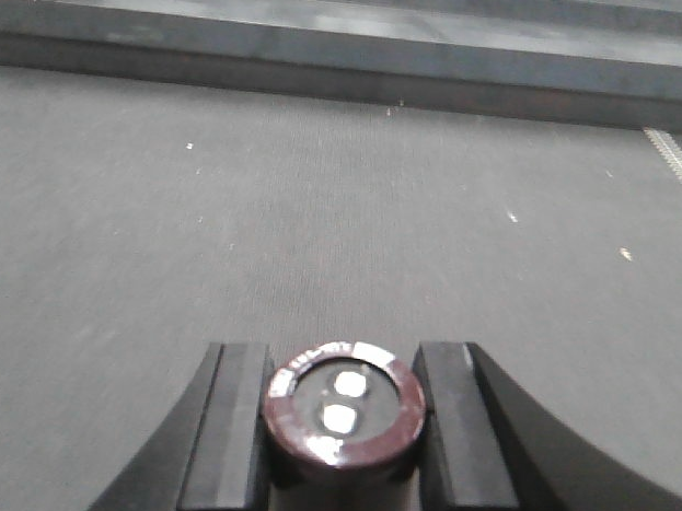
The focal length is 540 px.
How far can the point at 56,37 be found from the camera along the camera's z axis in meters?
0.603

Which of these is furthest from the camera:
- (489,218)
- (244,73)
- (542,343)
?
(244,73)

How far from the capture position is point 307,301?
403mm

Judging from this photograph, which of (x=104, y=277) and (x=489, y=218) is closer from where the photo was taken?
(x=104, y=277)

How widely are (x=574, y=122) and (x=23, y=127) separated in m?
0.602

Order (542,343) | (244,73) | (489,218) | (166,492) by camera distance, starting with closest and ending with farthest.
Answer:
(166,492) < (542,343) < (489,218) < (244,73)

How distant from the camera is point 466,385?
0.323ft

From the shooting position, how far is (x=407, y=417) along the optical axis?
91mm

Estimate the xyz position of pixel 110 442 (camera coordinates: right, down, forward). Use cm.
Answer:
(-13.2, 10.7, 31.7)

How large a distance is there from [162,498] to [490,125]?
0.611 m

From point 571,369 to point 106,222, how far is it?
374mm

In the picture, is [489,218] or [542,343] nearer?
[542,343]

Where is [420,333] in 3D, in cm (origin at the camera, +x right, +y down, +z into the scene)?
(5.8, 5.6, 39.4)

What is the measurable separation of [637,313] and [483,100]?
0.313m

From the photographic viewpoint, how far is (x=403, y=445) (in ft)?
0.287

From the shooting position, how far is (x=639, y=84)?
2.017 ft

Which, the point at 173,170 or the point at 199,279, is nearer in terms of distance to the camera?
the point at 199,279

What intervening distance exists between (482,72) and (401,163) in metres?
0.167

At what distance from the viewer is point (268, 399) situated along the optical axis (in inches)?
3.67

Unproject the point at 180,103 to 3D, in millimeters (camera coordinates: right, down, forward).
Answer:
(-177, -168, 592)

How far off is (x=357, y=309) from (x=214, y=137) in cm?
25.7

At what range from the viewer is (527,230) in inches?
19.32

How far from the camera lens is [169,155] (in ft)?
1.691
